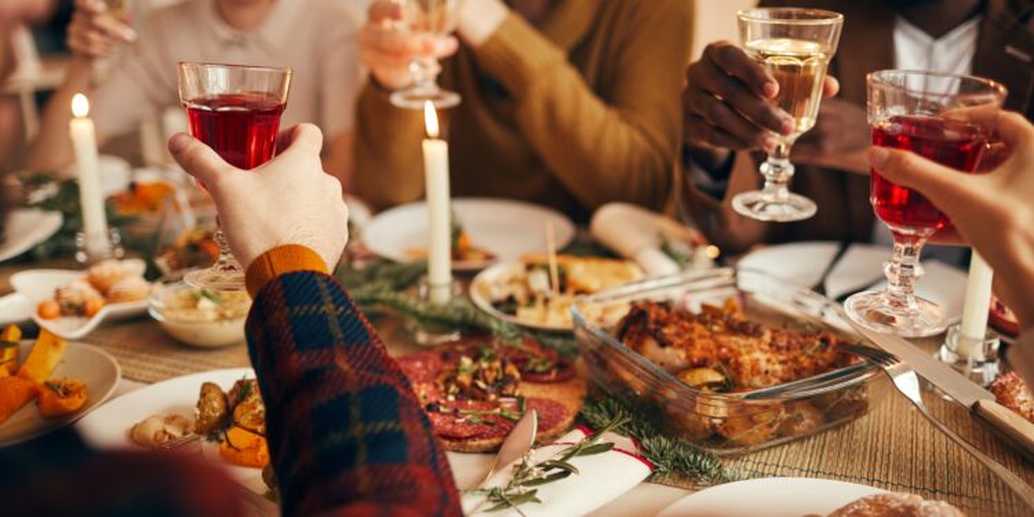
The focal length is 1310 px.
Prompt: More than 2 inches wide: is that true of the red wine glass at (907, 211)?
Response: Yep.

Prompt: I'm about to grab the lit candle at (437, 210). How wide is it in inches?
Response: 0.8 inches.

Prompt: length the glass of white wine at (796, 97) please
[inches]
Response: 6.6 inches.

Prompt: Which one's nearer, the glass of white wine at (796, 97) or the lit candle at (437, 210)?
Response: The glass of white wine.

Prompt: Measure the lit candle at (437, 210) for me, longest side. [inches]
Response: 7.5 inches.

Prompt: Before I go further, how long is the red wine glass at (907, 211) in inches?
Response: 7.2 inches.

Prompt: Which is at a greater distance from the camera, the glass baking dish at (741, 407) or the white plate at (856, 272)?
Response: The white plate.

